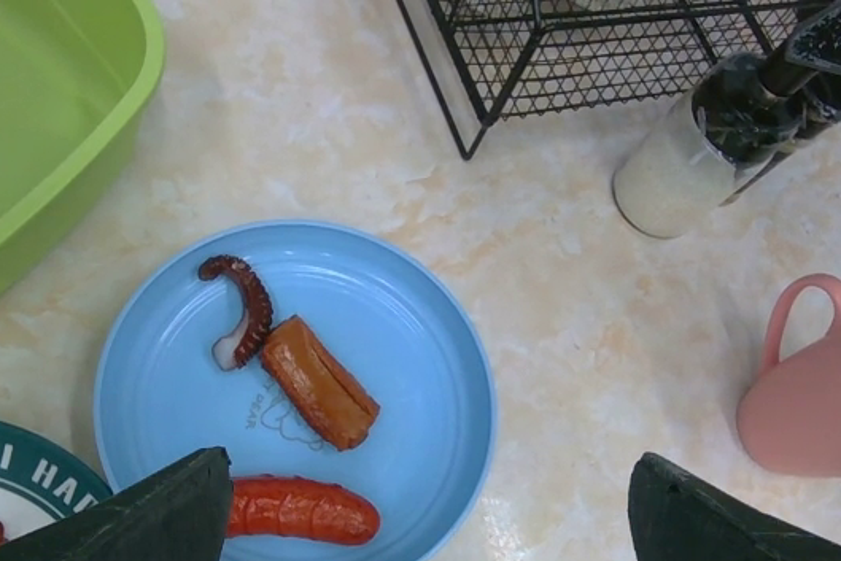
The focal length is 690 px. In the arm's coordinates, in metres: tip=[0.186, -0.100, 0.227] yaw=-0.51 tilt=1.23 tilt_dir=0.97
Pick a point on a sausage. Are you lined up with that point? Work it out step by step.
Sausage: at (291, 507)
Going straight down, the gripper lands at: (319, 560)
Gap right in the image ≈ -0.016 m
Gap up in the image ≈ 0.022 m
Image right, in the arm's axes = (cos(yaw), sin(yaw)) = (cos(-0.51), sin(-0.51)) = (0.873, -0.488)
Image up, in the arm's axes = (-sin(yaw), cos(yaw)) = (0.488, 0.873)
Move = gap right × image right + gap up × image up = -0.016 × (0.873, -0.488) + 0.022 × (0.488, 0.873) = (-0.003, 0.027) m
New position = tip + move = (0.186, -0.100) + (-0.003, 0.027) = (0.183, -0.073) m
Distance to move = √((-0.003)² + 0.027²) = 0.027 m
Lined up (within 0.02 m)? 0.027 ≥ 0.02, so no
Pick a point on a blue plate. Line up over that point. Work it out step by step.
Blue plate: at (175, 406)
Going straight down, the gripper lands at: (319, 560)
Gap right in the image ≈ -0.076 m
Gap up in the image ≈ 0.074 m
Image right, in the arm's axes = (cos(yaw), sin(yaw)) = (cos(-0.51), sin(-0.51)) = (0.873, -0.488)
Image up, in the arm's axes = (-sin(yaw), cos(yaw)) = (0.488, 0.873)
Move = gap right × image right + gap up × image up = -0.076 × (0.873, -0.488) + 0.074 × (0.488, 0.873) = (-0.030, 0.102) m
New position = tip + move = (0.186, -0.100) + (-0.030, 0.102) = (0.156, 0.002) m
Distance to move = √((-0.030)² + 0.102²) = 0.106 m
Lined up before the move (within 0.02 m)? 0.106 ≥ 0.02, so no
